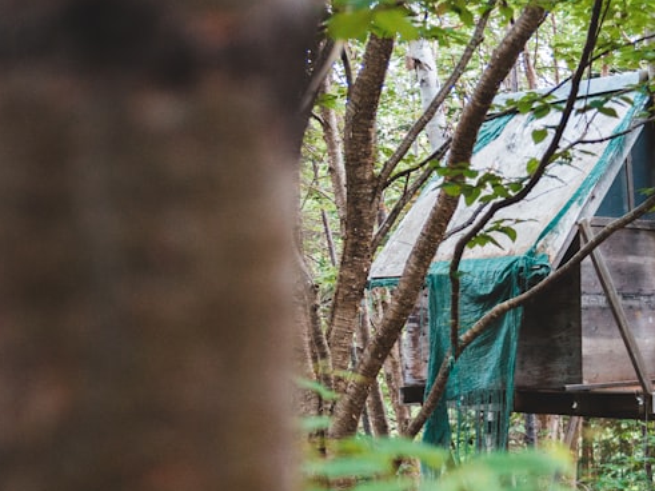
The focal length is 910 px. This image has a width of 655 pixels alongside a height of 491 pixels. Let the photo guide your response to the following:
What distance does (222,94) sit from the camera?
52 cm

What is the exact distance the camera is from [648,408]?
25.7 feet

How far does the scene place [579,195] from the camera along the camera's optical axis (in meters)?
8.47

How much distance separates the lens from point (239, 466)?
48 centimetres

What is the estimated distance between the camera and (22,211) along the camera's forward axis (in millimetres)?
473

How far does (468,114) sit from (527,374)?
14.7ft

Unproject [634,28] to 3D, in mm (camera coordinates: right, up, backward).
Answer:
(2023, 1422, -6018)

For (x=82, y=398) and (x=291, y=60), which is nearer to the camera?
(x=82, y=398)

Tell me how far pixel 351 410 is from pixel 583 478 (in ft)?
35.3

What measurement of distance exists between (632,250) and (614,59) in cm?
323

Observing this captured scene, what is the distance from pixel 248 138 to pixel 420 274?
4202mm

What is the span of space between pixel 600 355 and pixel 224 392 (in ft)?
27.4

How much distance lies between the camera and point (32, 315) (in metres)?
0.46

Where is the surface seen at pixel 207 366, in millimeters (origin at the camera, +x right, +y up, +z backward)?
(-62, -63, -472)

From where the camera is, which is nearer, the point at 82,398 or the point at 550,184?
the point at 82,398

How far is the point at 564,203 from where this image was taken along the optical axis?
8.46m

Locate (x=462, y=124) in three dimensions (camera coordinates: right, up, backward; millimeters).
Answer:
(662, 587, -4483)

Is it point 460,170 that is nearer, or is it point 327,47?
point 327,47

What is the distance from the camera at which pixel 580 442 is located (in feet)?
51.8

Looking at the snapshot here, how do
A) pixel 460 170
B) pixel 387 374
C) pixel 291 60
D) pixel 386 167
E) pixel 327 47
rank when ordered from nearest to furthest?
1. pixel 291 60
2. pixel 327 47
3. pixel 460 170
4. pixel 386 167
5. pixel 387 374

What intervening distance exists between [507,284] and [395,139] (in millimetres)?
7770

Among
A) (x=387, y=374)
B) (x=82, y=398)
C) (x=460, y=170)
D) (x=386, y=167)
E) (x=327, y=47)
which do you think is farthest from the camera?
(x=387, y=374)

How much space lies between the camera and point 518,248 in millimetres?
8326
